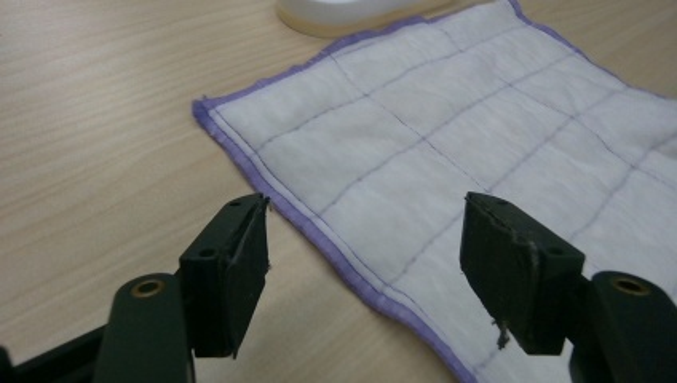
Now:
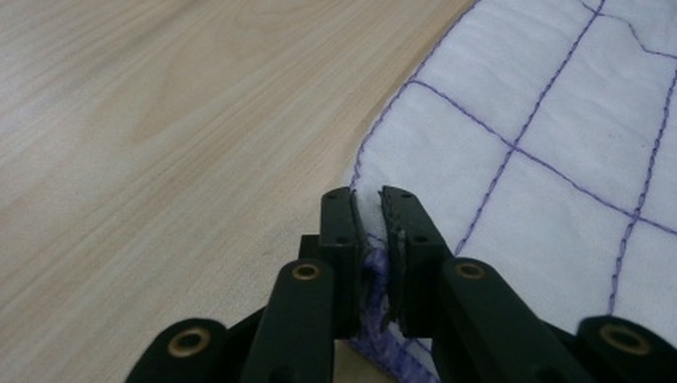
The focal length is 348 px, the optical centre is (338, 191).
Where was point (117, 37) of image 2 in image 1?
[279, 66]
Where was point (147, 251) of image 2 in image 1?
[285, 222]
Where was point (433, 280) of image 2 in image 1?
on the gripper
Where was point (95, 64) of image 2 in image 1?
[262, 82]
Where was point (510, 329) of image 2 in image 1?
on the gripper
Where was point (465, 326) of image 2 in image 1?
on the gripper
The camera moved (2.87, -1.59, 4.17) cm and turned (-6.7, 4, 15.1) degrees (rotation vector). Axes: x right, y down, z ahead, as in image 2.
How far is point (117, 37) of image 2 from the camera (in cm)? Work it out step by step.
In image 1: (279, 66)
Lens distortion: small
With the camera's turn undone = (279, 66) rotated by (6.7, -4, -15.1) degrees = (212, 40)
Parallax in x = 212 − 117 = 95 px
Pixels from centre = 212 − 338 = -126 px
Depth = (focal length × move right − pixels from centre × move ahead) ÷ parallax = (348 × 2.87 − (-126) × 4.17) ÷ 95 = (998.76 − (-525.42)) ÷ 95 = 1524.18 ÷ 95 = 16.0 cm
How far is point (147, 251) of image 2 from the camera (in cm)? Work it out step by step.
In image 1: (285, 222)
Lens distortion: small
With the camera's turn undone = (285, 222) rotated by (6.7, -4, -15.1) degrees = (265, 198)
Parallax in x = 265 − 147 = 118 px
Pixels from centre = 265 − 338 = -73 px
Depth = (focal length × move right − pixels from centre × move ahead) ÷ parallax = (348 × 2.87 − (-73) × 4.17) ÷ 118 = (998.76 − (-304.41)) ÷ 118 = 1303.17 ÷ 118 = 11.0 cm
